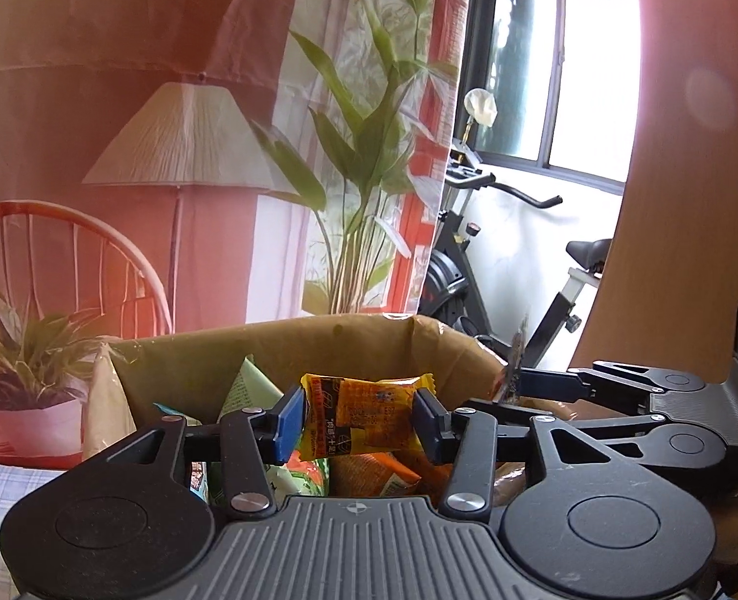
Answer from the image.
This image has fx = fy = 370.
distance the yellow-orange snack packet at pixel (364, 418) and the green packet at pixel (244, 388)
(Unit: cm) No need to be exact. 15 cm.
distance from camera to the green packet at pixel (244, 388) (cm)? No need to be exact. 25 cm.
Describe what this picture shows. A black gripper holds a small yellow-orange packet over an open cardboard box of colourful packets, with a printed curtain and an exercise bike behind.
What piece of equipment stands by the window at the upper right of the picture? An exercise bike
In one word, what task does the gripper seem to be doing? Grasping
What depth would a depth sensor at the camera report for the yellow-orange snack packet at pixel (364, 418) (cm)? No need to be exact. 13 cm.
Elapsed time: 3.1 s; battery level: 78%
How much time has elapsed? 3.1 s
